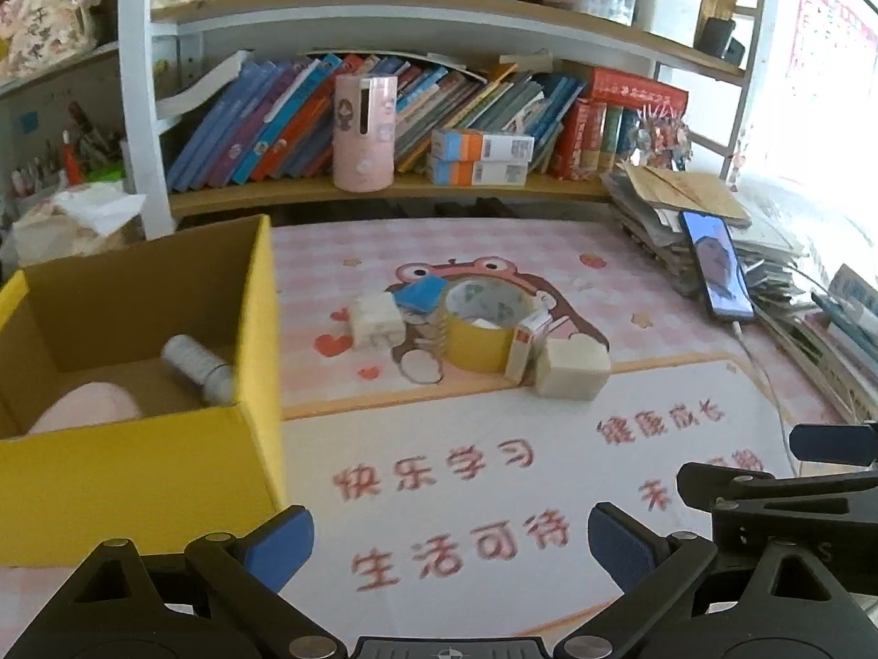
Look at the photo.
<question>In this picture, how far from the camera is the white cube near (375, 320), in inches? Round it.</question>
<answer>About 15 in.</answer>
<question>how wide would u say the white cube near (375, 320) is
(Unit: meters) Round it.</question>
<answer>Around 0.05 m across.</answer>
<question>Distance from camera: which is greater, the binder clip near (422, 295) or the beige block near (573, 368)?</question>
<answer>The more distant is the binder clip.</answer>
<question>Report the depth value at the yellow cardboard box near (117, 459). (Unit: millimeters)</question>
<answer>The yellow cardboard box near (117, 459) sits about 170 mm away.</answer>
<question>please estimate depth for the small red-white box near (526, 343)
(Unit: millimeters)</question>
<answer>Maybe 355 mm.</answer>
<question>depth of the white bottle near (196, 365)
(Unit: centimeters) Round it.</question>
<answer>I'd estimate 32 cm.</answer>
